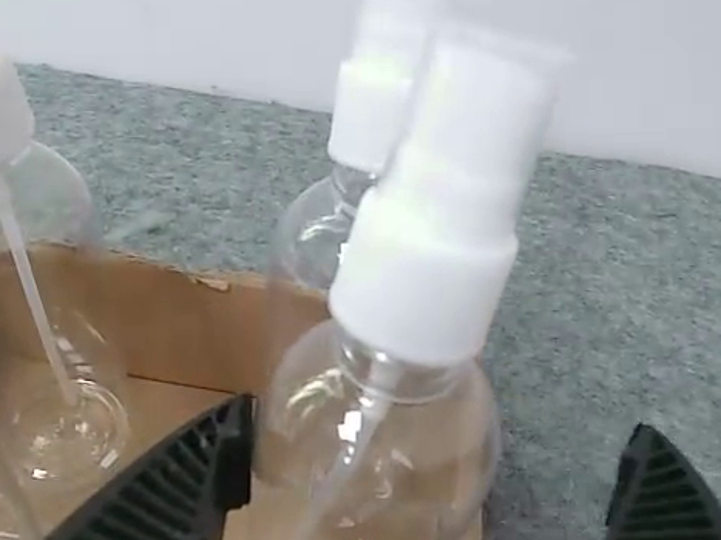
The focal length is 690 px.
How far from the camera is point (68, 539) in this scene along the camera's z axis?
8.5cm

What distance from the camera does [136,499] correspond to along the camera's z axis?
9.4 centimetres

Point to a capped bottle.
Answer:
(396, 414)

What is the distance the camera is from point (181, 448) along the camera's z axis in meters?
0.105

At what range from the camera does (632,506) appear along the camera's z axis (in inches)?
3.54

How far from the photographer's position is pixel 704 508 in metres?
0.086

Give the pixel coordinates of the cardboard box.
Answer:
[155,317]
